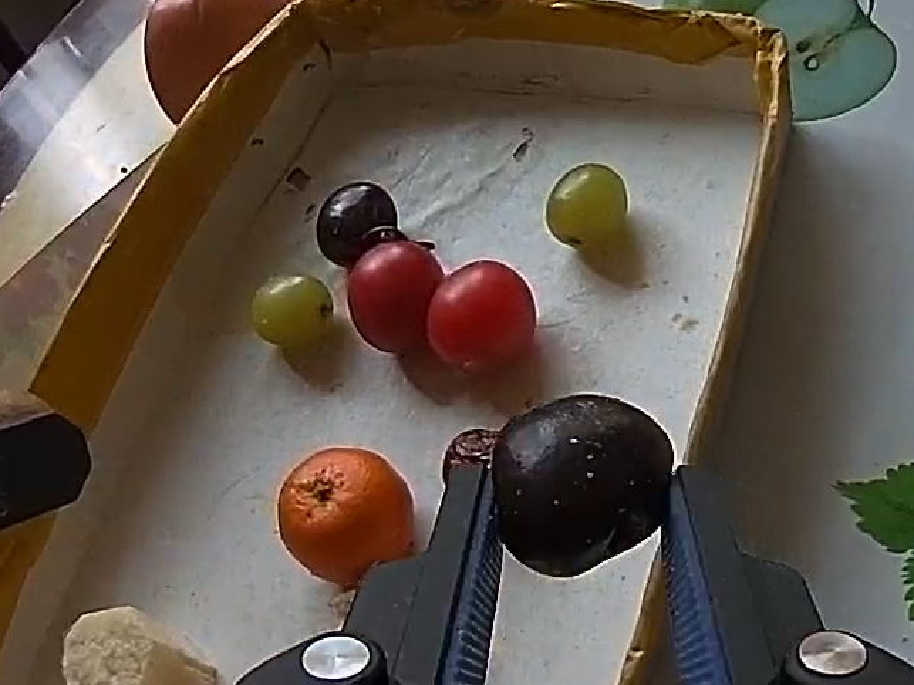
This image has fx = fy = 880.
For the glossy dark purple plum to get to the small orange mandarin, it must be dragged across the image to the left.
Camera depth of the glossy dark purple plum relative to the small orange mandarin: closer.
